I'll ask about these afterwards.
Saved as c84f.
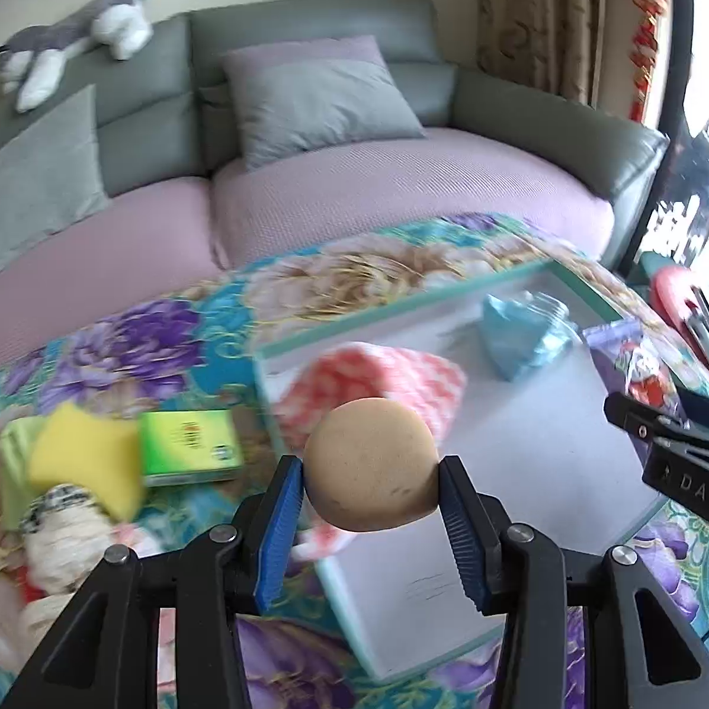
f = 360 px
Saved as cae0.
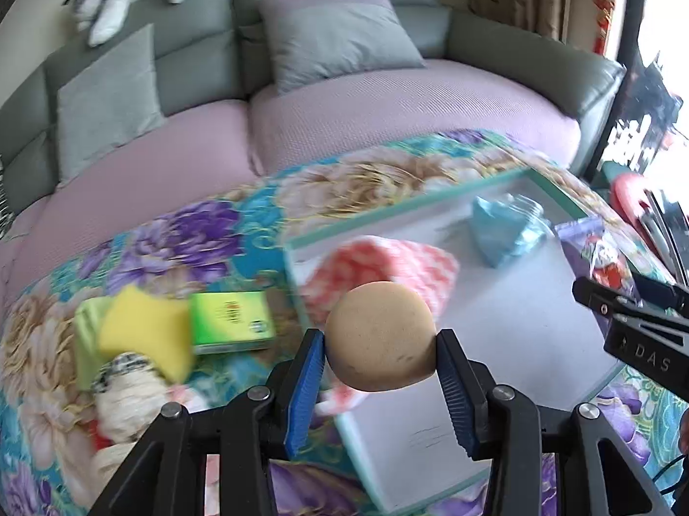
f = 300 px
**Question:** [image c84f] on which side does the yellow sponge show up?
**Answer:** left

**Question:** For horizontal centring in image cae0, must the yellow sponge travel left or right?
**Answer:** right

